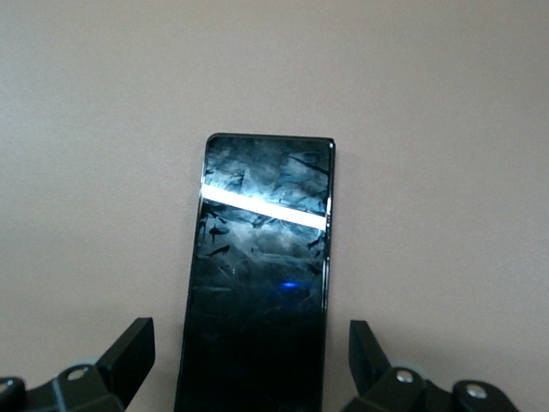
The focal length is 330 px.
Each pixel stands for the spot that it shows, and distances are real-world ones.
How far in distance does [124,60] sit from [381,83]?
6.28 inches

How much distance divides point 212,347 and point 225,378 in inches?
0.64

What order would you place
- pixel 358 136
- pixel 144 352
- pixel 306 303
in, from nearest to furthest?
pixel 144 352 < pixel 306 303 < pixel 358 136

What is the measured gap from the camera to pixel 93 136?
20.0 centimetres

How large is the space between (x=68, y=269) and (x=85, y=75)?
120 millimetres

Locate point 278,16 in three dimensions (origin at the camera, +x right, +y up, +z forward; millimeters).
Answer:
(1, 120, 207)

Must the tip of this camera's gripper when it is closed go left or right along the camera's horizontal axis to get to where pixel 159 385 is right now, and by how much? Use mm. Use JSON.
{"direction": "left", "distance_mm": 51}

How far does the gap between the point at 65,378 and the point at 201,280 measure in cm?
7.4

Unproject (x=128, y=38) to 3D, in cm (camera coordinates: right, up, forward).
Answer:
(-9.5, 10.8, 21.0)

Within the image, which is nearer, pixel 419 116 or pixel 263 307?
pixel 263 307

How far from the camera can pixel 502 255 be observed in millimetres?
177

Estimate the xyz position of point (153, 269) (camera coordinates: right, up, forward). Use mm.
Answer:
(-69, -35, 185)

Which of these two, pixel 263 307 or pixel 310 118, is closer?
pixel 263 307

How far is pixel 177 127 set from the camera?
0.651ft

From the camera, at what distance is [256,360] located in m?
0.16

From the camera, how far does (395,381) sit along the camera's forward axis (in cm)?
10.2

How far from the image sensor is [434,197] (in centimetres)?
18.4

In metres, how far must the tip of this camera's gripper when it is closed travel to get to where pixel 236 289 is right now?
0.02

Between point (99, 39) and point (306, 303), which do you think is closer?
point (306, 303)

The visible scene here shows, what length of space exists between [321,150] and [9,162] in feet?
0.62

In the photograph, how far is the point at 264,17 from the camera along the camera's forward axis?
0.681 ft

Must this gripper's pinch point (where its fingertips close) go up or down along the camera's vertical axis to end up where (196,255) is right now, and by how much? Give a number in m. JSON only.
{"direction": "up", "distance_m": 0.035}

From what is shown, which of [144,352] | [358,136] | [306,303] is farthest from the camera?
[358,136]

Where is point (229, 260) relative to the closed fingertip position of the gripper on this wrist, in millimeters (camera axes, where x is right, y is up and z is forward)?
(-13, 33, 6)

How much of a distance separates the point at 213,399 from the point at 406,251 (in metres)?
0.12

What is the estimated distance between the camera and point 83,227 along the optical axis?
19.1 cm

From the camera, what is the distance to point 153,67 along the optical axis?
20.6cm
